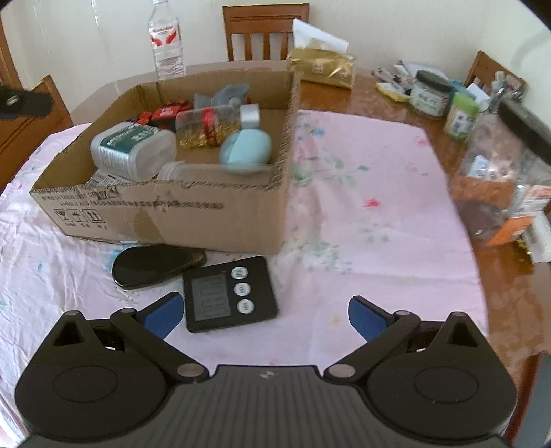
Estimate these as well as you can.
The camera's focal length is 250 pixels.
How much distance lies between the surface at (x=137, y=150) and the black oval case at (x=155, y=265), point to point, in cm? 10.8
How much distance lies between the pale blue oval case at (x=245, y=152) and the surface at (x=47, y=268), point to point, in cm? 25.5
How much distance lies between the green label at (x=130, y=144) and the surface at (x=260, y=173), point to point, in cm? 13.6
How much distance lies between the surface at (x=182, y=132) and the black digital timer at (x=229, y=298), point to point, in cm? 18.4
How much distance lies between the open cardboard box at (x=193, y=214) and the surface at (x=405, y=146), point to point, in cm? 29.4
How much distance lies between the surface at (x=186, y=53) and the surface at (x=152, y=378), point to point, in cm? 142.1
